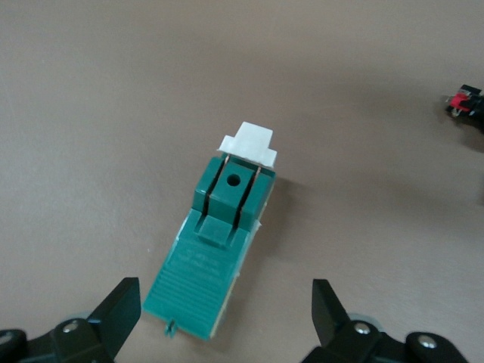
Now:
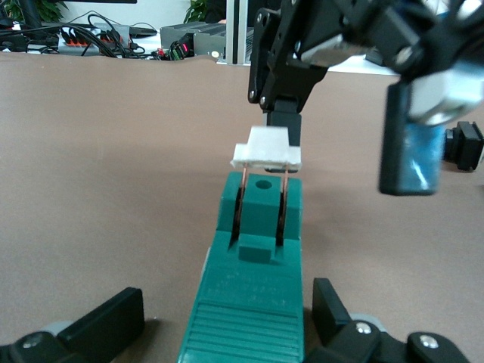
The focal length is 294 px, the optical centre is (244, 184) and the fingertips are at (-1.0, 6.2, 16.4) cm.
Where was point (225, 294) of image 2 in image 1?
[182, 265]
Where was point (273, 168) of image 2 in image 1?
[249, 162]
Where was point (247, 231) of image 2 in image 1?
[213, 215]
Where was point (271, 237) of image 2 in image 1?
[229, 224]
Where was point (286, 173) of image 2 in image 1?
[259, 169]
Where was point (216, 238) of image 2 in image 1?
[190, 215]
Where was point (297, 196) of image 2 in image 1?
[256, 198]
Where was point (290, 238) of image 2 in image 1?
[242, 228]
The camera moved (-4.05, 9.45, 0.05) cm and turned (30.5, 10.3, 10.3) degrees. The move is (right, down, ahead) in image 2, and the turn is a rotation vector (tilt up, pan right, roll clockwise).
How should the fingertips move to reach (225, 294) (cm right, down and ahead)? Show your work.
Match in image 1: (182, 265)
Lens distortion: small
With the camera's turn undone = (182, 265) rotated by (-30.5, -10.3, -10.3) degrees = (126, 526)
Parallax in y = 526 - 294 = 232 px
Pixels from centre = 526 - 184 = 342 px
Depth = (focal length × move down - pixels from centre × move ahead) / parallax = (294 × 9.45 - 342 × 0.05) / 232 = (2778.3 - 17.1) / 232 = 2761.2 / 232 = 11.9 cm
Right of the camera = (x - centre x) × depth / focal length = (225 - 244) × 11.9 / 294 = -0.8 cm
Down from the camera = (y - centre y) × depth / focal length = (294 - 184) × 11.9 / 294 = 4.5 cm
From the fingertips = (right, down, depth) - fingertips = (-0.8, 4.5, 11.9) - (-1.0, 6.2, 16.4) = (0.2, -1.7, -4.5) cm
Is that point where the fingertips would close? no
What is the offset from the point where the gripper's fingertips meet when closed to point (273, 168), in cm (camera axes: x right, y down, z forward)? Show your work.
Match in image 1: (249, 162)
Lens distortion: small
With the camera's turn undone = (249, 162) rotated by (-30.5, -10.3, -10.3) degrees = (203, 334)
Parallax in y = 334 - 168 = 166 px
Pixels from centre = 334 - 184 = 150 px
Depth = (focal length × move down - pixels from centre × move ahead) / parallax = (294 × 9.45 - 150 × 0.05) / 166 = (2778.3 - 7.5) / 166 = 2770.8 / 166 = 16.7 cm
Right of the camera = (x - centre x) × depth / focal length = (273 - 244) × 16.7 / 294 = 1.6 cm
Down from the camera = (y - centre y) × depth / focal length = (168 - 184) × 16.7 / 294 = -0.9 cm
From the fingertips = (right, down, depth) - fingertips = (1.6, -0.9, 16.7) - (-1.0, 6.2, 16.4) = (2.6, -7.1, 0.3) cm
Is that point where the fingertips would close? no
